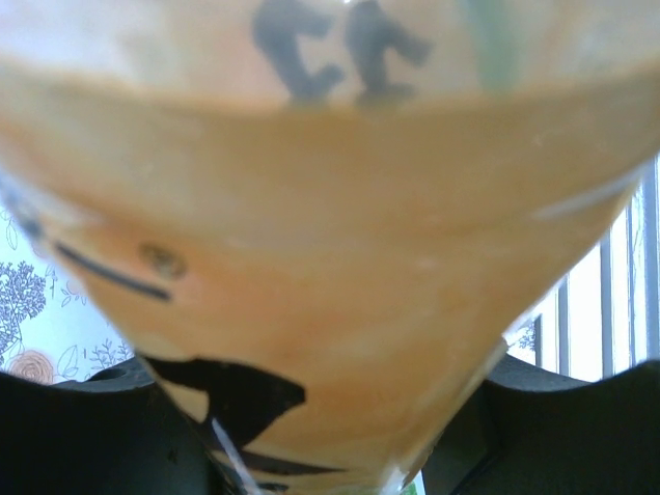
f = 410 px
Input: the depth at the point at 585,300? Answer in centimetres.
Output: about 28.7 centimetres
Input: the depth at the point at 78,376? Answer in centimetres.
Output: about 30.7 centimetres
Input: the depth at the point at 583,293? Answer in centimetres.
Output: about 28.7 centimetres
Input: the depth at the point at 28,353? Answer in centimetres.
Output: about 31.2 centimetres
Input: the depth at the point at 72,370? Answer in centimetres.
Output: about 30.8 centimetres
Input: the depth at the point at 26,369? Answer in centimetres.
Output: about 31.1 centimetres
